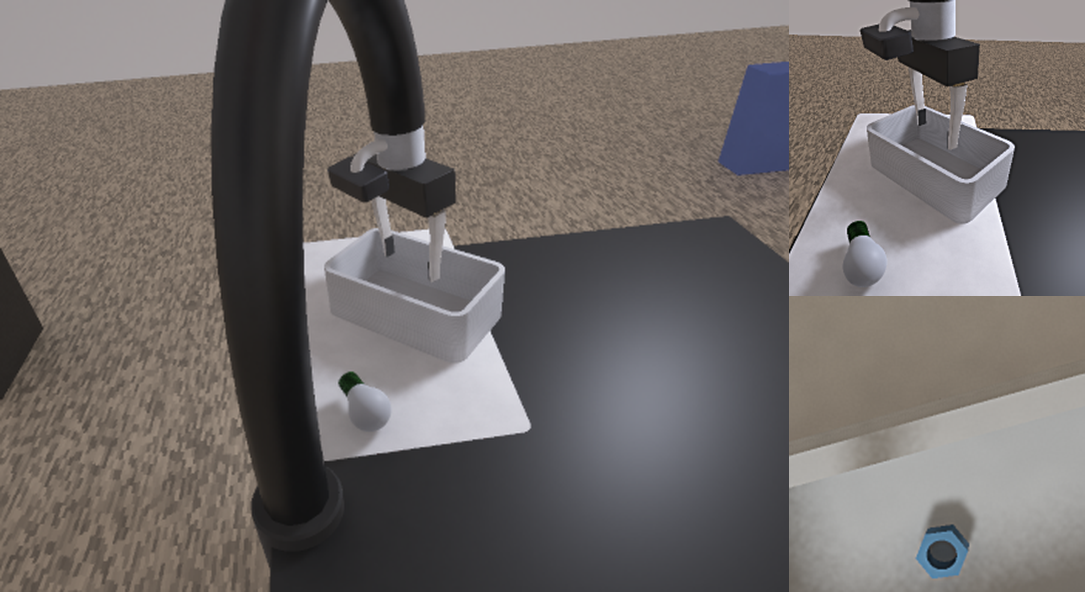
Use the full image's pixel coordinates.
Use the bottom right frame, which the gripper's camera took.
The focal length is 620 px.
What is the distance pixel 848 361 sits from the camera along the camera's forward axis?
0.223 metres

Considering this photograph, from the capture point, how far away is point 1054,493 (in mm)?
218

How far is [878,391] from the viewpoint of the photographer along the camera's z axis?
8.79 inches

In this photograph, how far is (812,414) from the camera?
22.7 centimetres

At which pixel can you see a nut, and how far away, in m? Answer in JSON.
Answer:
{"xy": [938, 565], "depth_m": 0.222}

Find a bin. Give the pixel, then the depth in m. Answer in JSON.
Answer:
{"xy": [1055, 574], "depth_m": 0.223}

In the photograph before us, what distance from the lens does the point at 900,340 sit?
22.0 centimetres

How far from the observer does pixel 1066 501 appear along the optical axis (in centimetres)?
21.8
